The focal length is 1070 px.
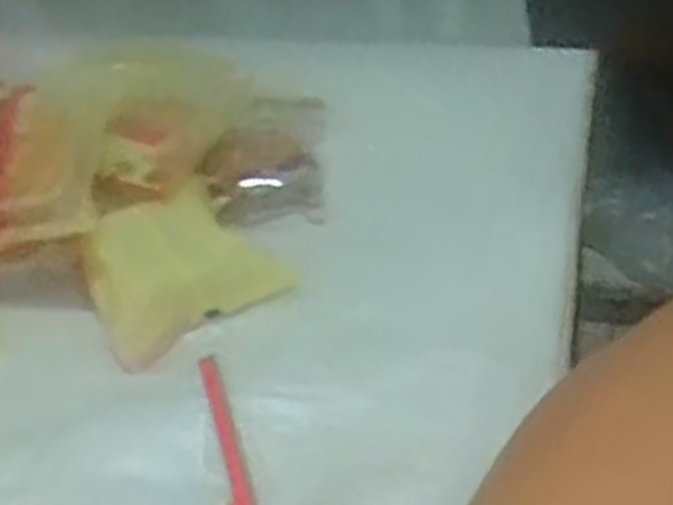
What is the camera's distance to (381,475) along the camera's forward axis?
20.74 inches

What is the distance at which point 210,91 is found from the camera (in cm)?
71.3

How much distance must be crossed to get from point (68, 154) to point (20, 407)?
0.489 ft

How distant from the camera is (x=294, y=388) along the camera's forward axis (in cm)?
56.2

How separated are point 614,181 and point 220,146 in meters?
0.835

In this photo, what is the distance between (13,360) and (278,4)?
823mm

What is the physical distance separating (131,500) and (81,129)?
22.9 cm

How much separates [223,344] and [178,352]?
2.6cm

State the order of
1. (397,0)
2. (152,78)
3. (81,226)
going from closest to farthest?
(81,226) → (152,78) → (397,0)

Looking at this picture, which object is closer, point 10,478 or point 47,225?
point 10,478

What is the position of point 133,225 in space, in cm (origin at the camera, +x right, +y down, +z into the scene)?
(-11.5, -1.6, 60.8)

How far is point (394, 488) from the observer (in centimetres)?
51.9

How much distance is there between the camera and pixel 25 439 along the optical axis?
550 millimetres

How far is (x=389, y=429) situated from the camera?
0.545m

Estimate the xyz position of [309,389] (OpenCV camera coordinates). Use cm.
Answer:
(-1.4, 7.2, 56.1)

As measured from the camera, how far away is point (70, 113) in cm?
63.3

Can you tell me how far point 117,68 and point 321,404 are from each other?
284 millimetres

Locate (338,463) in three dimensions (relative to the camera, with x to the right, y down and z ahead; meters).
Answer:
(0.001, 0.105, 0.533)

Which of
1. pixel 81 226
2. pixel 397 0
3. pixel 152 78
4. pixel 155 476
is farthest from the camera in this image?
pixel 397 0

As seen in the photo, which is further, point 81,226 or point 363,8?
point 363,8

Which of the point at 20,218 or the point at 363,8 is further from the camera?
the point at 363,8

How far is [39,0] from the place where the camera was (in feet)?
4.249

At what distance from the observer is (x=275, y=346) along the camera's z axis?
1.897 ft
